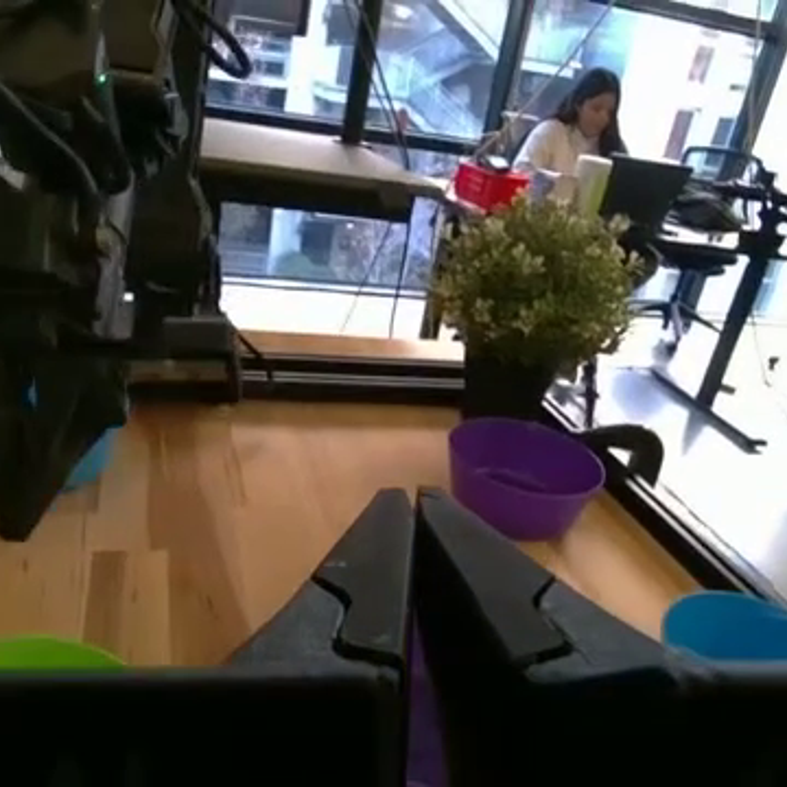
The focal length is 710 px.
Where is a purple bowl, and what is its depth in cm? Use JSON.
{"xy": [495, 444], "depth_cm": 58.0}
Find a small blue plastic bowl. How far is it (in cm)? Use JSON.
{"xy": [726, 626], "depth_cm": 40.1}
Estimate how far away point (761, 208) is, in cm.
274.4
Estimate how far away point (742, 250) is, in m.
2.778
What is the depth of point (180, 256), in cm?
57.4
